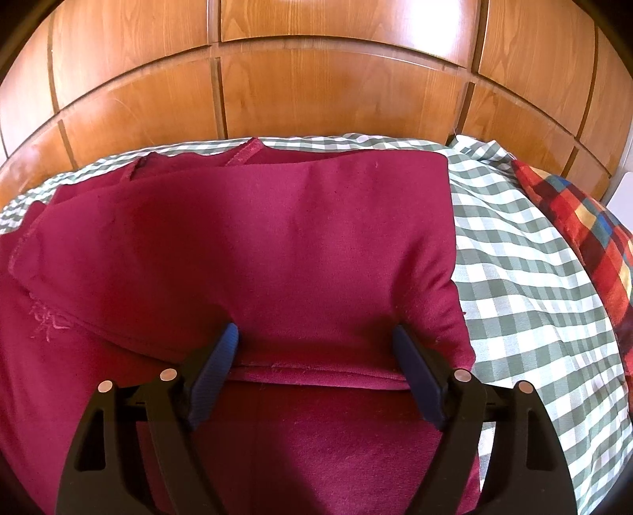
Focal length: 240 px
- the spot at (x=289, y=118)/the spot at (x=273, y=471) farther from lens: spot at (x=289, y=118)
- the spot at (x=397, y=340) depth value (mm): 100
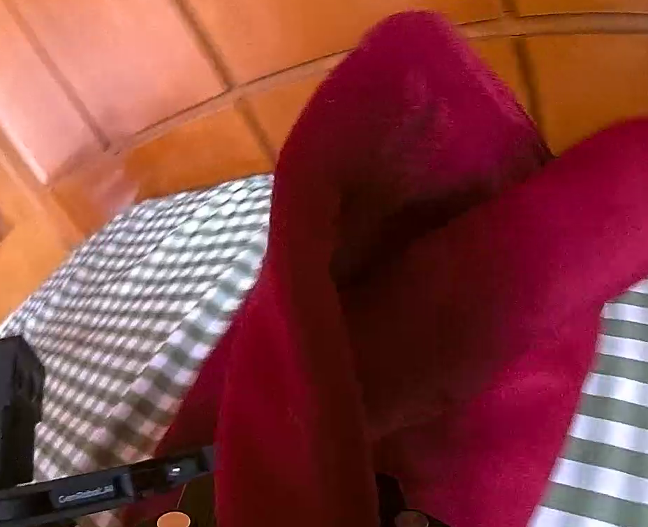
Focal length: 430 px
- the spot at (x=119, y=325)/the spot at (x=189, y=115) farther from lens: spot at (x=189, y=115)
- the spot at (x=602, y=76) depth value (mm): 350
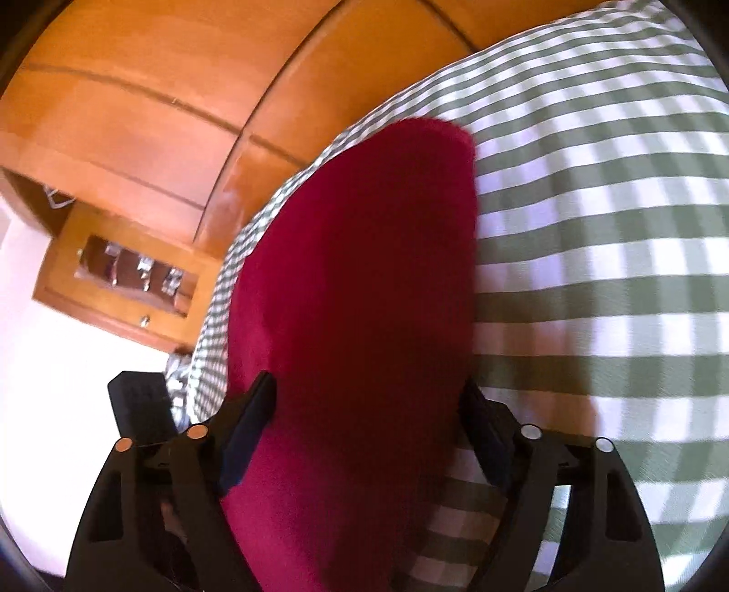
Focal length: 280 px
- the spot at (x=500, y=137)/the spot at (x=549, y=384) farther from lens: spot at (x=500, y=137)
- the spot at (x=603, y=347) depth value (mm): 71
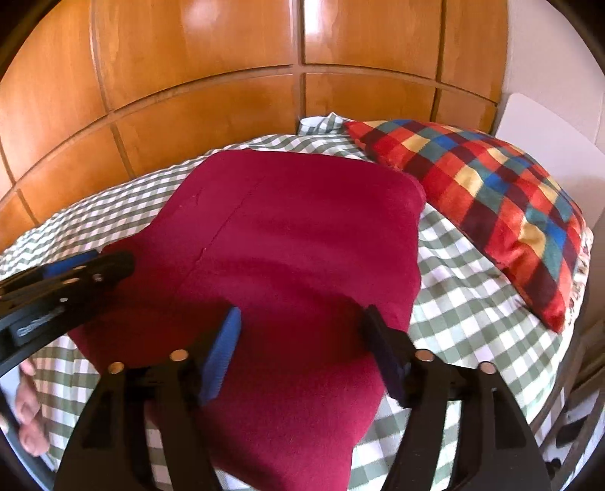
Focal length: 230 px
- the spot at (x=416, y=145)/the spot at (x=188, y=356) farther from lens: spot at (x=416, y=145)
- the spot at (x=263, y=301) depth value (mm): 116
